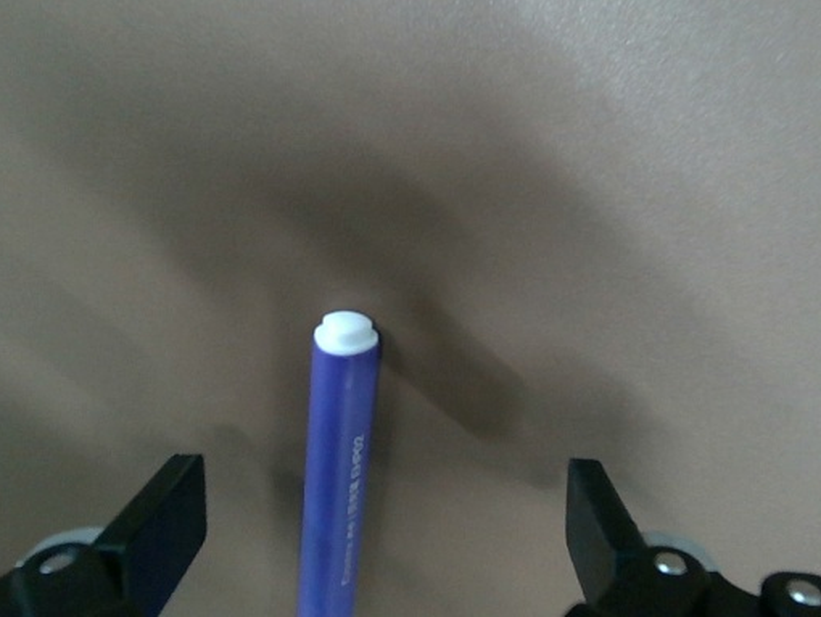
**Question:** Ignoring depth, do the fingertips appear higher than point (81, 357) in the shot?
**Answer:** no

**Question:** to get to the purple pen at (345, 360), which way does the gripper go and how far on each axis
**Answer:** left by 0.3 in, up by 1.4 in, back by 0.8 in

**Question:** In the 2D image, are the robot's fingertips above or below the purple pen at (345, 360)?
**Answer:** below

